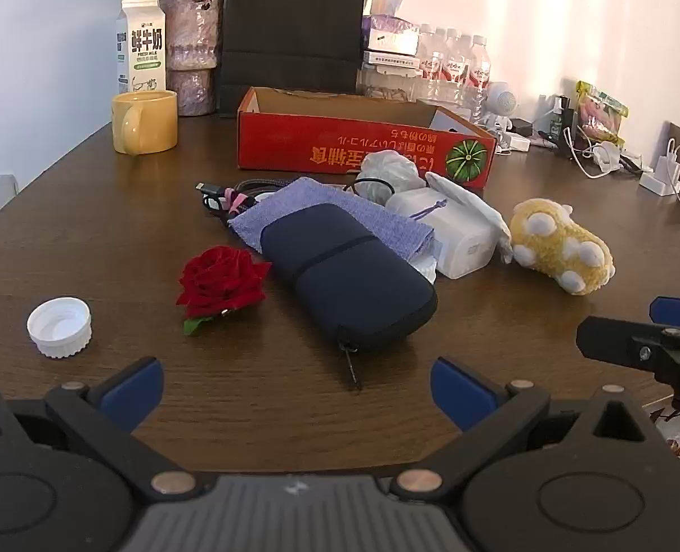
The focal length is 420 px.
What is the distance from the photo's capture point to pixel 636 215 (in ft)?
1.93

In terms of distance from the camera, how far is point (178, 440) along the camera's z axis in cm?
17.9

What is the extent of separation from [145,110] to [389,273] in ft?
1.36

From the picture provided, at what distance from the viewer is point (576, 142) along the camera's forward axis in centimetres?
90.1

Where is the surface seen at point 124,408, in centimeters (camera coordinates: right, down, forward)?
(-5.6, 3.6, 9.7)

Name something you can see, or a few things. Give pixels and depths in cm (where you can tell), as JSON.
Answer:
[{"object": "open red cardboard box", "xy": [365, 147]}, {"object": "yellow mug", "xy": [144, 121], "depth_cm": 48.4}, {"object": "navy zip pouch", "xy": [349, 278], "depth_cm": 25.8}, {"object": "milk carton", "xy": [141, 45], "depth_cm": 58.3}, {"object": "yellow plush toy", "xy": [560, 247], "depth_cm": 32.4}, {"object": "white cap", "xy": [59, 321], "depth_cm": 20.8}]

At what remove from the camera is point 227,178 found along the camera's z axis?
461 mm

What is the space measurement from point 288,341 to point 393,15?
67.8cm

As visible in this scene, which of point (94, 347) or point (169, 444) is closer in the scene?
point (169, 444)

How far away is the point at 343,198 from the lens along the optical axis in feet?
1.18

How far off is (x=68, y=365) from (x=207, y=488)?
0.649 ft

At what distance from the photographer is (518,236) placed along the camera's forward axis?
0.34 m

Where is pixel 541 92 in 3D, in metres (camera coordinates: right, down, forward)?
(0.527, -0.456, 0.912)

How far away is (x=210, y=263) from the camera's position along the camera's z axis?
256 mm

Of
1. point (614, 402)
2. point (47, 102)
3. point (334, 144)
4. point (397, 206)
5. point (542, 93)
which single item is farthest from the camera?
point (542, 93)

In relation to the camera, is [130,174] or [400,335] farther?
[130,174]

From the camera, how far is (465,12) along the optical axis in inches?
30.91

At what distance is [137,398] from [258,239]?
0.755 feet
